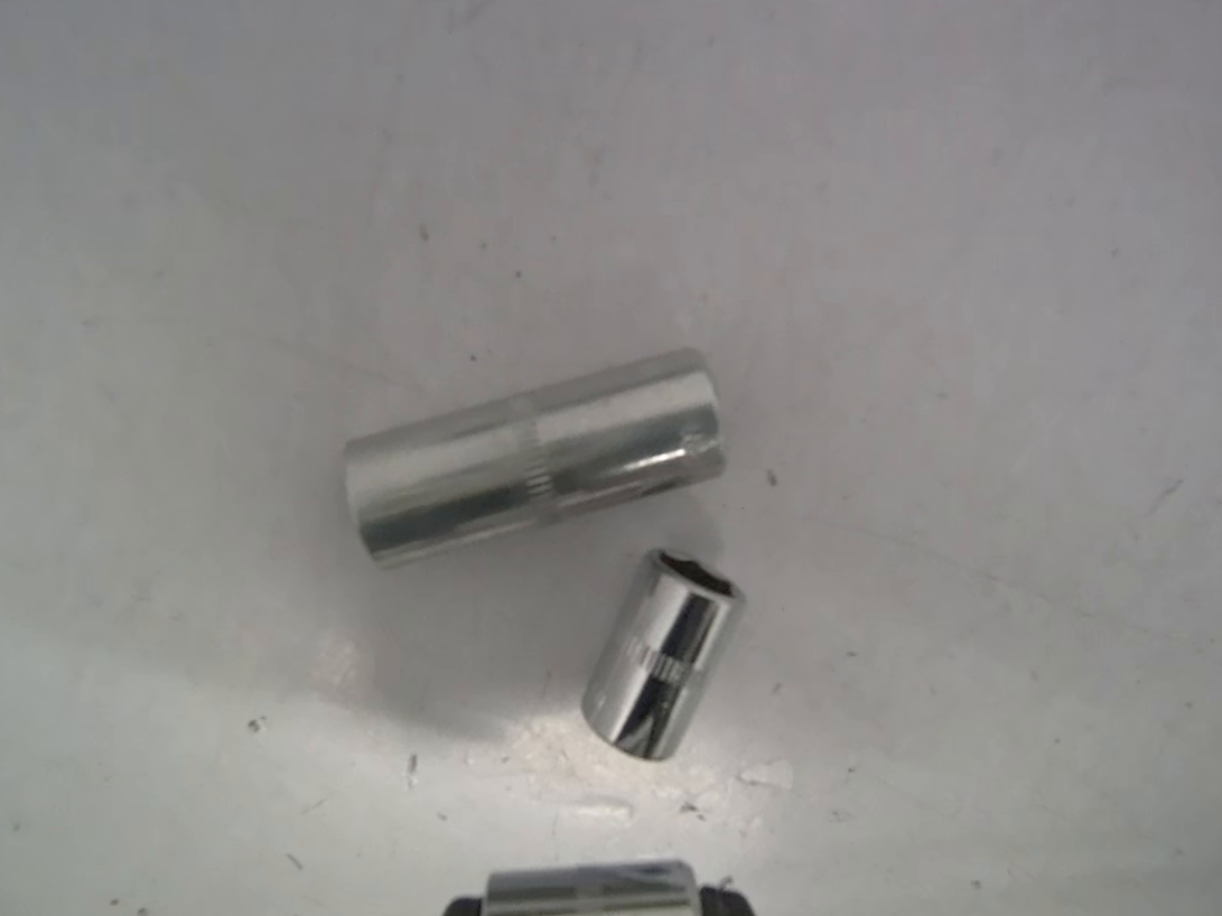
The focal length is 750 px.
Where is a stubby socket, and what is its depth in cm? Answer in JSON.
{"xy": [668, 667], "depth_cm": 10.5}
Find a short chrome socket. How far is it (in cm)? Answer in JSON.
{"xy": [586, 905], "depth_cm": 7.9}
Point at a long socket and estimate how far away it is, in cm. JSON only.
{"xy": [533, 457], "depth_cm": 9.7}
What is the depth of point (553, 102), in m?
0.094
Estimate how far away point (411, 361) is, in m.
0.101
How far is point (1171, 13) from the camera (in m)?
0.099
